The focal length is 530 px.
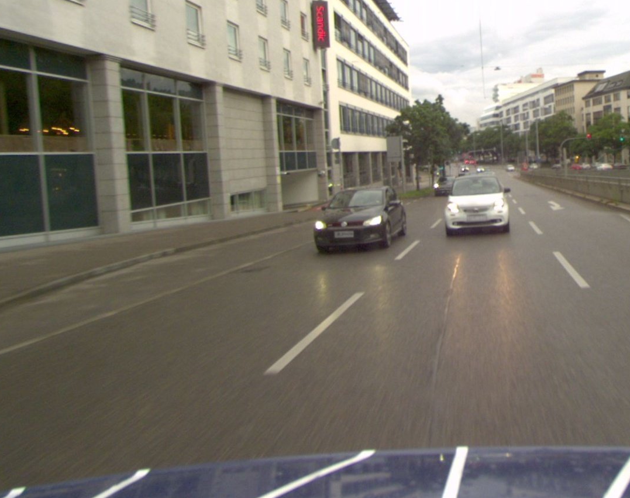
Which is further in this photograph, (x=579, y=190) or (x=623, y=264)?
(x=579, y=190)

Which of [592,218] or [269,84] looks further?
[269,84]

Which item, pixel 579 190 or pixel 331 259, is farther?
pixel 579 190

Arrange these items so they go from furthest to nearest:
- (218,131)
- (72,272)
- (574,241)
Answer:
(218,131) > (72,272) > (574,241)

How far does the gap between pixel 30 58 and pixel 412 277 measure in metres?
12.3

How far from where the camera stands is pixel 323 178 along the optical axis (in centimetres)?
3725

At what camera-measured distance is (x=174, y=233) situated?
1816 cm

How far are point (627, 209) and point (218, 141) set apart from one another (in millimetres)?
16442

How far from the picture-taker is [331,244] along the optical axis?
39.7ft

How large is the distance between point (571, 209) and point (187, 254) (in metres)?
12.8

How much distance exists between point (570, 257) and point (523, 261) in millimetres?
885

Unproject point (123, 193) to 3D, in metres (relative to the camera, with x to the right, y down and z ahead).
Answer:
(-5.42, -1.79, 18.32)

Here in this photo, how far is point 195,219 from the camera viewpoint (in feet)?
75.5

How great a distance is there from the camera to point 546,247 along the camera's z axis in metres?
10.3

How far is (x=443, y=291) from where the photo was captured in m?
7.75

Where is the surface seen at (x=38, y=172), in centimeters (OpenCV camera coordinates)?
(-674, -210, 1618)

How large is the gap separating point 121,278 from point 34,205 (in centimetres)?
599

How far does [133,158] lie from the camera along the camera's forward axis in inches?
770

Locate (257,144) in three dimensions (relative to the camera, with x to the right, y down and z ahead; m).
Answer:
(-2.56, -5.25, 28.05)

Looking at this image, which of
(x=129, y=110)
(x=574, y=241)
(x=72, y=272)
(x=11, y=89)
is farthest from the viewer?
(x=129, y=110)

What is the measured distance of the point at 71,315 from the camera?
8634 millimetres

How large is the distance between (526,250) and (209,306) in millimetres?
5937

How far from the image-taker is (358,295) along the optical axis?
7.99 metres
